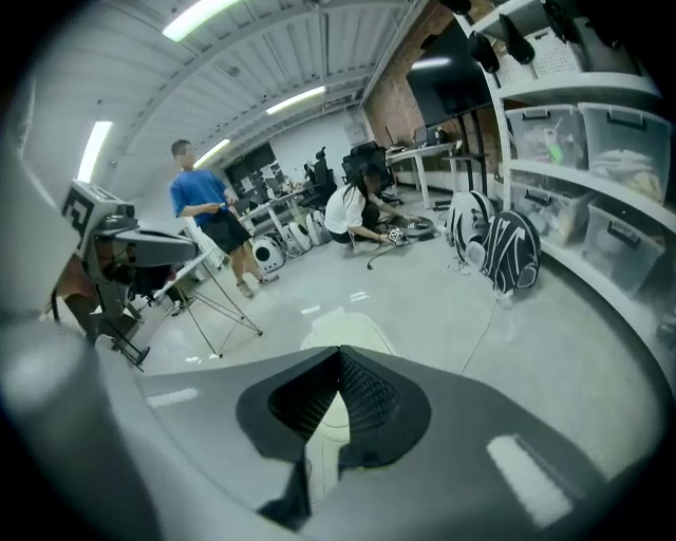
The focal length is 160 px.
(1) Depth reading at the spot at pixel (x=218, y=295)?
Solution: roughly 197 cm
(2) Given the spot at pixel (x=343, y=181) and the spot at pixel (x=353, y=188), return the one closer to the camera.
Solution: the spot at pixel (x=353, y=188)
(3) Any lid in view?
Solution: yes
